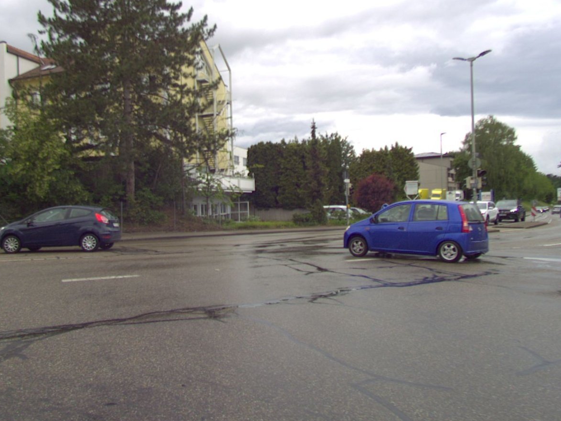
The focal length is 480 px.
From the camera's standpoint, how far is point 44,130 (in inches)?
915

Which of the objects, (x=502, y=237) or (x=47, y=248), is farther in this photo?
(x=47, y=248)

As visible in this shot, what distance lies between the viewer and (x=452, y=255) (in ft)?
36.1

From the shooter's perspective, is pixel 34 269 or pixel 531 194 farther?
pixel 531 194

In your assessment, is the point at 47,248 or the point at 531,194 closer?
the point at 47,248

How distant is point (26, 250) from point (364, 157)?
4264 cm

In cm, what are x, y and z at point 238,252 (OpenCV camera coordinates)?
(-104, 100, 1166)

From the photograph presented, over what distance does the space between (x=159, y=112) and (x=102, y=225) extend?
9.35 meters

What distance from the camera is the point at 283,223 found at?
99.0ft

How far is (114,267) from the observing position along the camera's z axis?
912 cm

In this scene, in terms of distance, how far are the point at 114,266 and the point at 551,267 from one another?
804cm

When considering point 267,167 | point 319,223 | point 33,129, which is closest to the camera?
point 33,129

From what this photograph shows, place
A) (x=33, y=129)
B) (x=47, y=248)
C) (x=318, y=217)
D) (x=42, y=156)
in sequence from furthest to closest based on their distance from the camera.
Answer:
(x=318, y=217), (x=42, y=156), (x=33, y=129), (x=47, y=248)

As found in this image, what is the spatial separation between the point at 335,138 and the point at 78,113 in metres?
31.9

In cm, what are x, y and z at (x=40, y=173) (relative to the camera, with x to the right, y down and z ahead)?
(-1110, -167, 2097)

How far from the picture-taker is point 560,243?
1376 centimetres

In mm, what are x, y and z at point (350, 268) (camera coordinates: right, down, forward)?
(1260, 1029, 8931)

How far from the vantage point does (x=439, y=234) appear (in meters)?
11.4

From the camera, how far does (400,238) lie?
12.0 metres

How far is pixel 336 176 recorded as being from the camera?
52.2 meters

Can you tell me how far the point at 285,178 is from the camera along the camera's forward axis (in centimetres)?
5290

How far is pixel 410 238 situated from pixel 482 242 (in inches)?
63.4

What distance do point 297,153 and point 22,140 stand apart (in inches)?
1398
